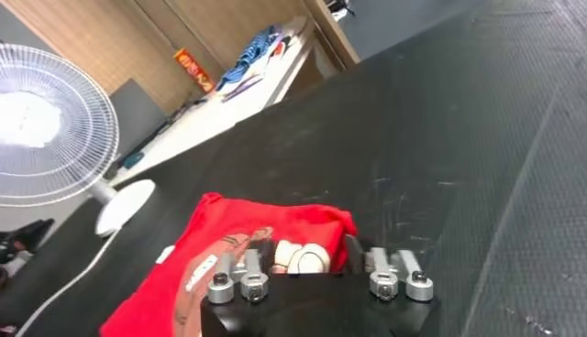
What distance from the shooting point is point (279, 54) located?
92.0 centimetres

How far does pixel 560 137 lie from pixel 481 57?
148 millimetres

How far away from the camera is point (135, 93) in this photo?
1336mm

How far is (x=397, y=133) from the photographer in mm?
316

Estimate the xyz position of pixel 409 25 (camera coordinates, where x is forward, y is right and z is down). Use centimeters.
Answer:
(257.0, 98.0, -127.5)

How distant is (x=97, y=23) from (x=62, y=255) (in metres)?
1.17

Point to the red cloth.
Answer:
(248, 224)

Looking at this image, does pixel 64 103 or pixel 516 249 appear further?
pixel 64 103

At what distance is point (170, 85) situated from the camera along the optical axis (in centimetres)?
165.7

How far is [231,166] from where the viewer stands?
0.54m

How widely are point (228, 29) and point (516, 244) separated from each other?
1.42 m

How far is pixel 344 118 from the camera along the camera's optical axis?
1.332 feet

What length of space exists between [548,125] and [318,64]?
978 mm

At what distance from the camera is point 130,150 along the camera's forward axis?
1346 millimetres

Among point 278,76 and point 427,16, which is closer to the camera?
point 278,76

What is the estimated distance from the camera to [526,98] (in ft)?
0.79

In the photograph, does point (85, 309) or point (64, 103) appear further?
point (64, 103)

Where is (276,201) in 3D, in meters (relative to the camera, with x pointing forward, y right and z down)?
(0.374, -0.023, 0.034)
